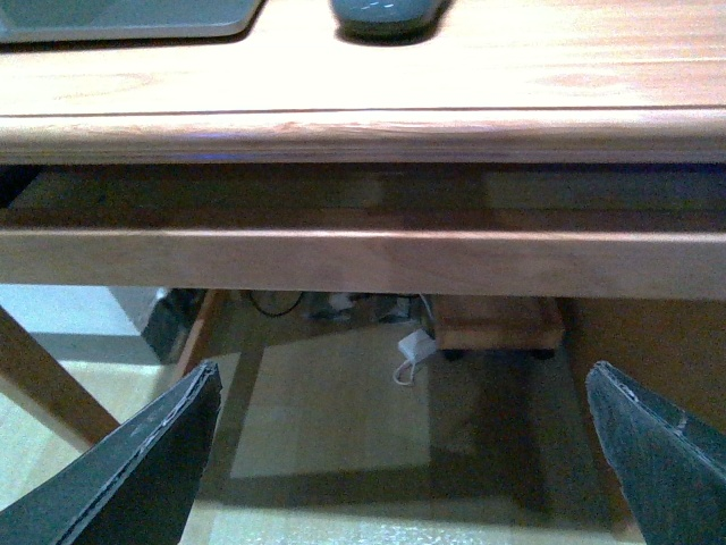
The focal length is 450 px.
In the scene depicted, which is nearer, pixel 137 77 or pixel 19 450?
pixel 137 77

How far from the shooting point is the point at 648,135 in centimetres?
17.3

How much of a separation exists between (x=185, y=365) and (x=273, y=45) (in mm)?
877

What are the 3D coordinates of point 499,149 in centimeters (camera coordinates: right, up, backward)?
(5.5, 5.1, -18.0)

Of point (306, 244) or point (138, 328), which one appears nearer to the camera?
point (306, 244)

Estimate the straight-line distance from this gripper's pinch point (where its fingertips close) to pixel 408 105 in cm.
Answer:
12.9

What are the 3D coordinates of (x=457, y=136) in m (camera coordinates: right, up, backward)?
(0.037, 0.056, -0.178)

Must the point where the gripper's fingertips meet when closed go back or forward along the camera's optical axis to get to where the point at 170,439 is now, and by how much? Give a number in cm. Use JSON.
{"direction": "back", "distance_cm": 2.2}

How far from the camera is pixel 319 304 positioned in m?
1.151

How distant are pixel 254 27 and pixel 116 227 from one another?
0.462 feet

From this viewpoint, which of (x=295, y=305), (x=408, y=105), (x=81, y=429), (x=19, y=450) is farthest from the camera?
(x=295, y=305)

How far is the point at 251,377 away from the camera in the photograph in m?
1.014

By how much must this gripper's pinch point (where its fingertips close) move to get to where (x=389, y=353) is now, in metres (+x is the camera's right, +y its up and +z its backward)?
(0.052, -0.151, -0.936)

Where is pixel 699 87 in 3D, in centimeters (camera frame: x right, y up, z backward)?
(13.9, 7.9, -18.5)

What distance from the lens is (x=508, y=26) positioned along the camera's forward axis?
0.796ft

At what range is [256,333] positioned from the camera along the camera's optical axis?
1.102 m

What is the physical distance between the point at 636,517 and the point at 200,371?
0.297 feet

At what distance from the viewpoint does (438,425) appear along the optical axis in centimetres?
90.8

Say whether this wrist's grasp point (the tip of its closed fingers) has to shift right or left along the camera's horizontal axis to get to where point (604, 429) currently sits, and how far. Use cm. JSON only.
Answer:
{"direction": "right", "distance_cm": 4.3}

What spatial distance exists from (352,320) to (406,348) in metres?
0.162

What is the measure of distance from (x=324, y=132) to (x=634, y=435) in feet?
0.481

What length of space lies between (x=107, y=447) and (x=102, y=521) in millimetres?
12

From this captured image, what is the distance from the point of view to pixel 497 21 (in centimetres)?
24.9

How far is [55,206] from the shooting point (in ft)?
0.829

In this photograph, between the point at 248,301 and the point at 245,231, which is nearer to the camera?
the point at 245,231

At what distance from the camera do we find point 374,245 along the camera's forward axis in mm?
222

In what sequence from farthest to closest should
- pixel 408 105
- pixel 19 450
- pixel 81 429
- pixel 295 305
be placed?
pixel 295 305 > pixel 19 450 > pixel 81 429 > pixel 408 105
